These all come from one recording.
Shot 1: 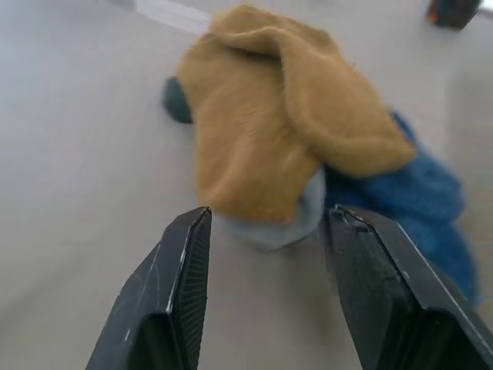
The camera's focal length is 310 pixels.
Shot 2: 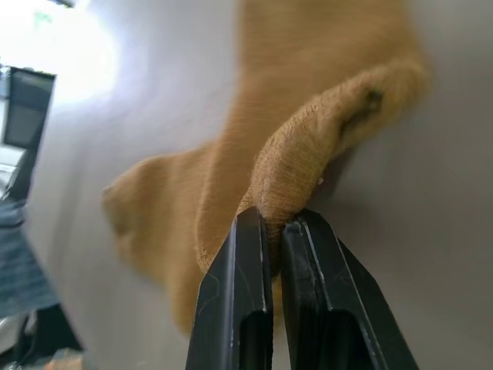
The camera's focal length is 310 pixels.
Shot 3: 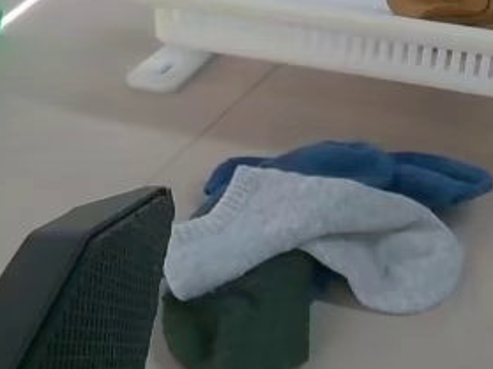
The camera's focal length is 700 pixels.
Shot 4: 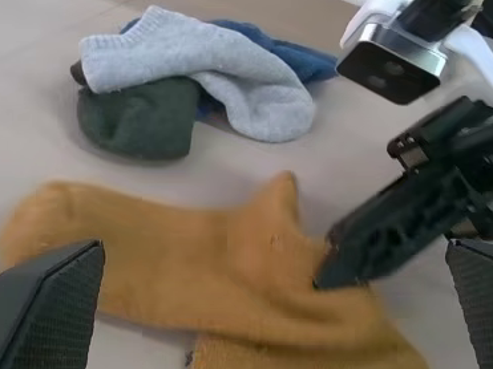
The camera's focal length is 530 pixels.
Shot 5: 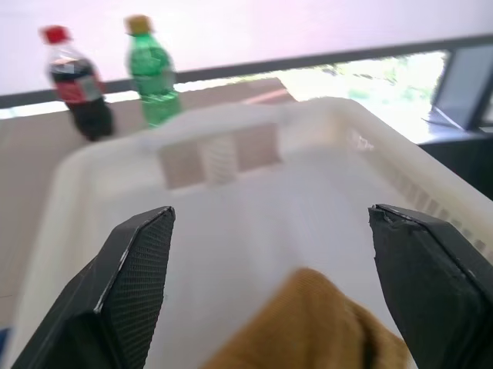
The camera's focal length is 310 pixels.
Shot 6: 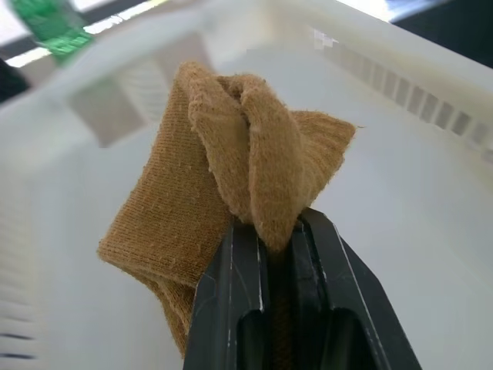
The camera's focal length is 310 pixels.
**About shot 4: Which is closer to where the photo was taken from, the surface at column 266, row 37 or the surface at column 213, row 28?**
The surface at column 213, row 28.

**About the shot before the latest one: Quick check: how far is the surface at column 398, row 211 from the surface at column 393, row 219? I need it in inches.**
Around 0.1 in.

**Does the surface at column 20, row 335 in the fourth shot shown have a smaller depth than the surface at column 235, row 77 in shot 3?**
Yes.

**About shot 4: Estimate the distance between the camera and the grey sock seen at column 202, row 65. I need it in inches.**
Around 12.7 in.

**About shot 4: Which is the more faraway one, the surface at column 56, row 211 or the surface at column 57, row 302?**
The surface at column 56, row 211.

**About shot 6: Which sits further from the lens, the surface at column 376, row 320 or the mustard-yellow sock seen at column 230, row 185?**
The mustard-yellow sock seen at column 230, row 185.

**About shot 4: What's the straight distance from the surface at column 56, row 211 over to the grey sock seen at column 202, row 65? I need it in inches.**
Around 5.5 in.

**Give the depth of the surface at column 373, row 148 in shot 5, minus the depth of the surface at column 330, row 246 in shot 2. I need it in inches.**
8.3 in.

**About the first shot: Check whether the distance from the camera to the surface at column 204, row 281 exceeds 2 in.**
Yes.

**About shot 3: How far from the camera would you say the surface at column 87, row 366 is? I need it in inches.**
Around 3.0 in.

